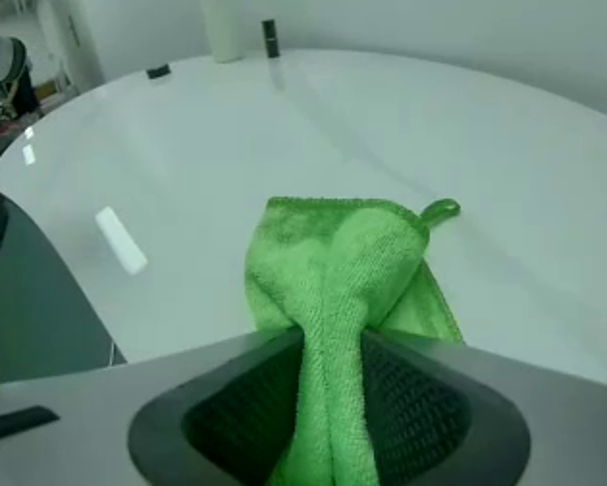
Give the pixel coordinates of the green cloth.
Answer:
(342, 270)
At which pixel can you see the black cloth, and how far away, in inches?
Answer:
Not visible.
